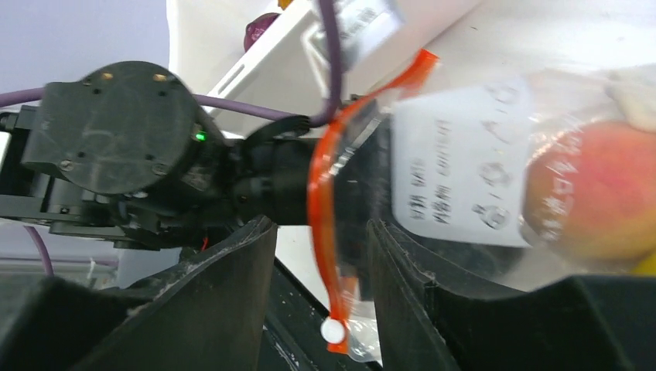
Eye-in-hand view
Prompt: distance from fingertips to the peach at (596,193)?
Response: 13.8 cm

